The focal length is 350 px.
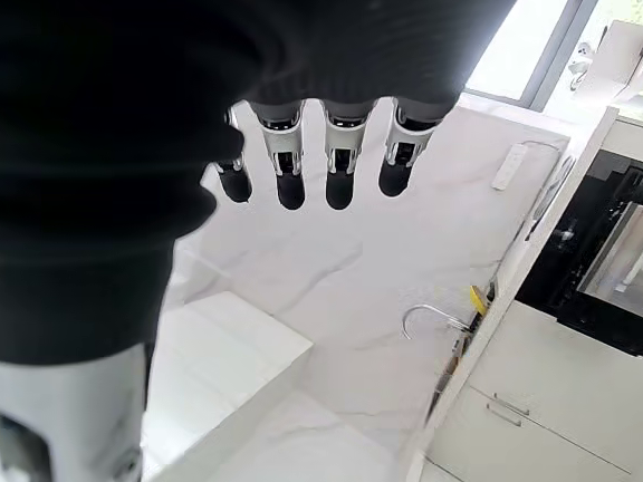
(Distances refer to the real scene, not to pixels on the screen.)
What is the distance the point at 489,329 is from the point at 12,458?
149.4 cm

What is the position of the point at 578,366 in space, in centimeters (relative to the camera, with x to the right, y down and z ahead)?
(91.3, 44.8, 127.4)

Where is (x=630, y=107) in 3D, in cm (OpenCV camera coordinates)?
(115.1, -49.7, 136.0)

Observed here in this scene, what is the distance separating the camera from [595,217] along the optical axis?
3.945 feet

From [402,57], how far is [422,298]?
1.988 m

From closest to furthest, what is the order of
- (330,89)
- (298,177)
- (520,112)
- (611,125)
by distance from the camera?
(330,89) < (298,177) < (611,125) < (520,112)

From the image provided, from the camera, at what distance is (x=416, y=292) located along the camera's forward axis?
1971 millimetres

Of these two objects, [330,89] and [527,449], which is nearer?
[330,89]

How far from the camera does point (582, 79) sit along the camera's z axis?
138.4 centimetres

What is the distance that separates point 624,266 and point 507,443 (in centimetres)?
82.0

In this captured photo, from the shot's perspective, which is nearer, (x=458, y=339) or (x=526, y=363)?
(x=526, y=363)

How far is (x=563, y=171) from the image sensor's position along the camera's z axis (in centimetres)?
128.6

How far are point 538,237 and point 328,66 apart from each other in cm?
137.6

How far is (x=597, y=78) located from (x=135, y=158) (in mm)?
1734

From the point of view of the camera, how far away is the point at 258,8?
52 mm

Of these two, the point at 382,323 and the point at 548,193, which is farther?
the point at 382,323

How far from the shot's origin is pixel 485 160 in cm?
176.8

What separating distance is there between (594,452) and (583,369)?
12.41 inches

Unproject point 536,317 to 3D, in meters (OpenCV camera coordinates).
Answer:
(0.781, 0.281, 1.308)

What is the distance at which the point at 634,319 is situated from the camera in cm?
108.6

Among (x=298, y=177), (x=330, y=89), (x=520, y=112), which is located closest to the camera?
(x=330, y=89)

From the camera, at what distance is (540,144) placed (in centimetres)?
167.1

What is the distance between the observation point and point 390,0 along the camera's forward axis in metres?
0.071
